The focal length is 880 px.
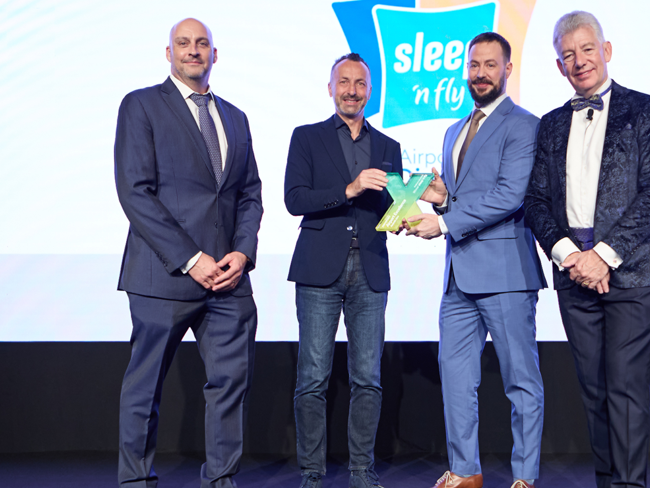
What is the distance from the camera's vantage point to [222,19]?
159 inches

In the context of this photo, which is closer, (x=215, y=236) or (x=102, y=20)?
(x=215, y=236)

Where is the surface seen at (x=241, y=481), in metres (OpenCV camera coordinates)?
(-0.33, 0.96, 3.64)

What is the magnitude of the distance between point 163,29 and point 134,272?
1596 mm

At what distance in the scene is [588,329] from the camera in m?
2.71

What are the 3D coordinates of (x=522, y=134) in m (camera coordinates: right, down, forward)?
(0.68, -0.38, 3.00)

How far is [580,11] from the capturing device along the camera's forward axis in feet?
9.49

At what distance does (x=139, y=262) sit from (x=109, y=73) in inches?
58.4

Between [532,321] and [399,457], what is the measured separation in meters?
1.29

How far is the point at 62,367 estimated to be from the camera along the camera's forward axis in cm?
432

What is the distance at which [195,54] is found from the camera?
2.99m

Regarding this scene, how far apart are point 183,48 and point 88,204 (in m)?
1.34

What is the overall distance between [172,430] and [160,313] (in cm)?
150

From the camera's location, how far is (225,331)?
118 inches

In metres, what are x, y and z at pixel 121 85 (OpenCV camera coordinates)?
(-0.90, -0.71, 4.08)

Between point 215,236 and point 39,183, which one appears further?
point 39,183

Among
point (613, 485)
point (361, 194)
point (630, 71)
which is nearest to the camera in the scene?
point (613, 485)

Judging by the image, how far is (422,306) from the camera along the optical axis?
3962mm

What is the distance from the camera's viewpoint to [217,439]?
9.86 ft

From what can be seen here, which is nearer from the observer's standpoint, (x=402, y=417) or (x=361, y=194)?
(x=361, y=194)

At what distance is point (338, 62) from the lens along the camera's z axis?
322 centimetres

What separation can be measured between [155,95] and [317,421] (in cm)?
127

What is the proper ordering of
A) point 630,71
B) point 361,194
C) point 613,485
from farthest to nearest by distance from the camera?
point 630,71 > point 361,194 > point 613,485
